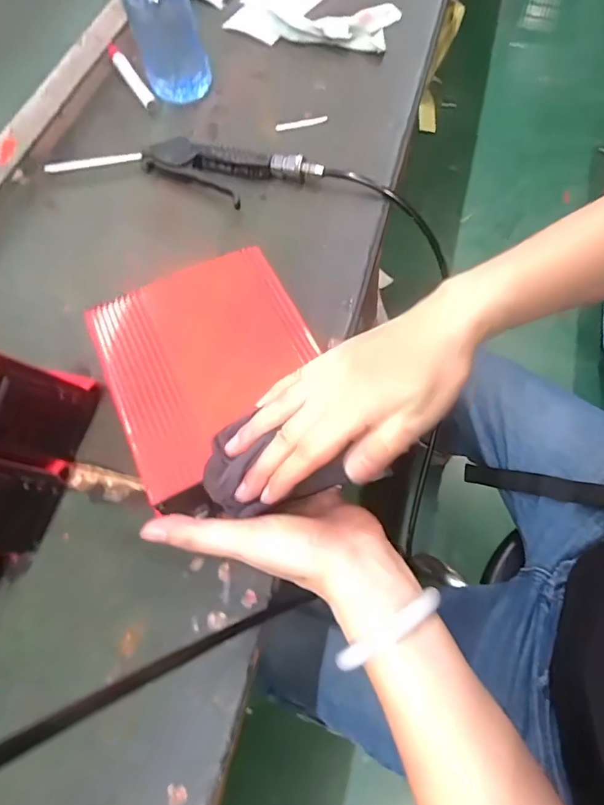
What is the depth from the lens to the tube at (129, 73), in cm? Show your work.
Opposite edges: (108, 46), (154, 109)
Real size across the view ≈ 9.1 cm
Size in the image = √((154 - 108)² + (109 - 46)²) = 78 px
Focal length ≈ 490 px
Distance = focal length · real size / size in the image = 490 · 9.1 / 78 = 57.2 cm
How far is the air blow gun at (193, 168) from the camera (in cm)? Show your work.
Opposite edges: (45, 166), (324, 175)
Real size across the view ≈ 29.0 cm
Size in the image = √((324 - 45)² + (175 - 166)²) = 279 px
Distance = focal length · real size / size in the image = 490 · 29.0 / 279 = 50.9 cm
